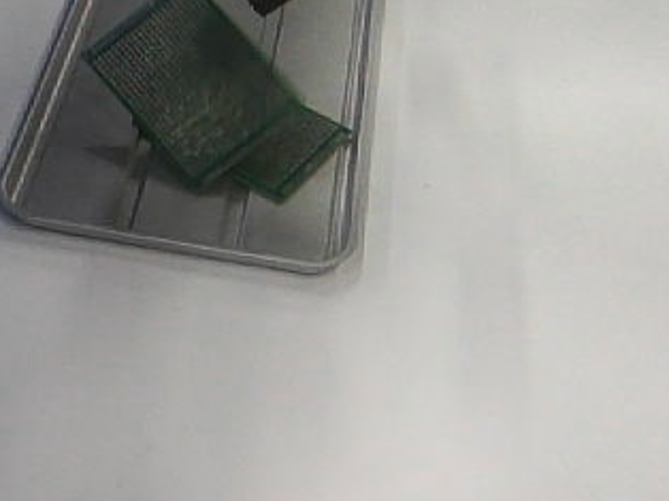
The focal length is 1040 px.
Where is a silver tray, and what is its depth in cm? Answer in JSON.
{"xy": [79, 173], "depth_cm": 44.0}
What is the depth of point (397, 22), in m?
0.538
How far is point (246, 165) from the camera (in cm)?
45.4
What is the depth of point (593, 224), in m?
0.462
